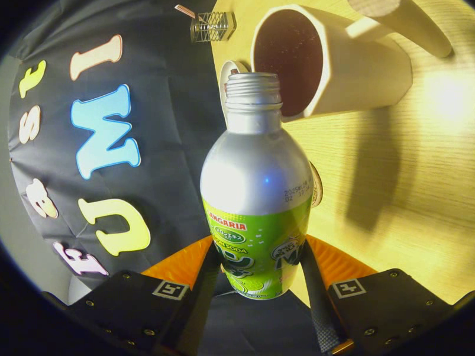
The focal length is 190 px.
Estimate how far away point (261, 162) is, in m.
0.084
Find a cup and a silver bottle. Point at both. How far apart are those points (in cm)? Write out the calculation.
Cup: at (342, 70), depth ≈ 8.4 cm
Silver bottle: at (256, 181), depth ≈ 8.2 cm
Gap across the image ≈ 7.8 cm
Depth gap = 8.4 − 8.2 = 0.2 cm
Total distance = √(gap across the image² + depth gap²) = √(7.8² + 0.2²) = 7.8 cm
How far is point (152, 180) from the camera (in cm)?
64.5
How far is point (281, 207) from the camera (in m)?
0.086
